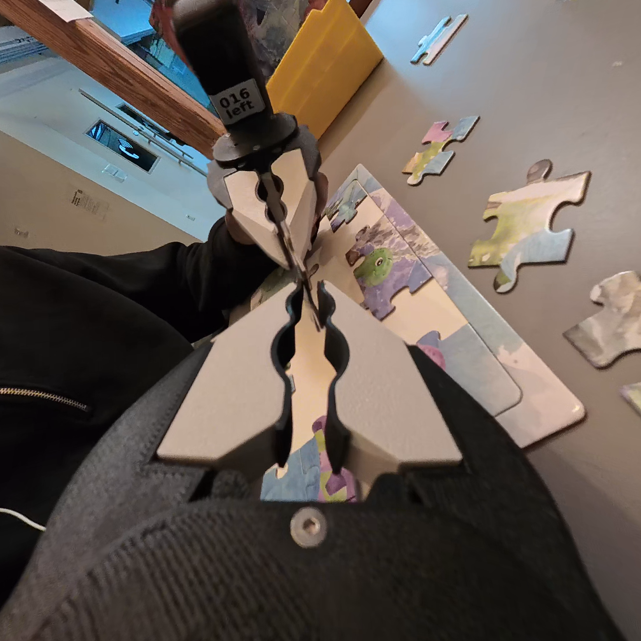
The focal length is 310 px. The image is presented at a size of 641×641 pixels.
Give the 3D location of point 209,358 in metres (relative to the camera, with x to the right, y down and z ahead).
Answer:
(-0.032, 0.010, 0.089)

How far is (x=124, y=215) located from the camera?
3704 mm

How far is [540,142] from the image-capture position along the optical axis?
173mm

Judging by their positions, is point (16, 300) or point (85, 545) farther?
point (16, 300)

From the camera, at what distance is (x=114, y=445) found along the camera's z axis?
0.066 meters

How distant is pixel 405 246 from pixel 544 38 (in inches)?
6.12

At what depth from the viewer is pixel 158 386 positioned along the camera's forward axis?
7.9 centimetres

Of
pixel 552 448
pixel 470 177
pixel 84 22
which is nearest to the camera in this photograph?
pixel 552 448

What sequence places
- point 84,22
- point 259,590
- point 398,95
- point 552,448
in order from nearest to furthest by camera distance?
point 259,590
point 552,448
point 398,95
point 84,22

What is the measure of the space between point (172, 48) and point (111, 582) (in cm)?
66.2

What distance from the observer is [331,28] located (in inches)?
14.40

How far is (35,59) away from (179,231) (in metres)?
2.895

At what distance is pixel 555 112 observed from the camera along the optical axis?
0.173 meters

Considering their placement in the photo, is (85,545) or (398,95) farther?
(398,95)

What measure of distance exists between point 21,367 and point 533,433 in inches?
16.10

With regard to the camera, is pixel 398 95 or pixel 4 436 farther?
pixel 398 95

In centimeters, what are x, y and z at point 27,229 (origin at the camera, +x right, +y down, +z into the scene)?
(-339.2, -107.2, 348.6)

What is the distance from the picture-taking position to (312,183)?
215 mm

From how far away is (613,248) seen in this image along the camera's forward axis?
129 millimetres

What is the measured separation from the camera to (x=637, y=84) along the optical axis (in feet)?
0.475

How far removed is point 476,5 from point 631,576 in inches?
16.06

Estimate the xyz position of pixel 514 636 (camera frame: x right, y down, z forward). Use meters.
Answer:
(0.025, 0.040, 0.042)

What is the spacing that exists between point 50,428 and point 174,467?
0.320 metres
